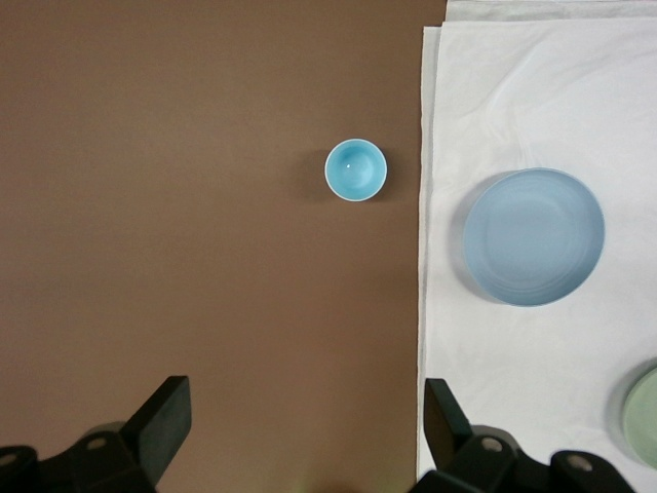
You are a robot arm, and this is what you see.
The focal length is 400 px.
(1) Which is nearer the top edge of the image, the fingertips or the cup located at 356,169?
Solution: the cup located at 356,169
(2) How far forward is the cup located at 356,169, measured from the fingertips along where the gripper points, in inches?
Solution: 16.6
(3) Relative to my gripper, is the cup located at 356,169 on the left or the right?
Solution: right
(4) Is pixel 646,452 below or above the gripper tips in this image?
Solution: below
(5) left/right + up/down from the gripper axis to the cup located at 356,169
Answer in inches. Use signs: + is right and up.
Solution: [1.8, 5.6]
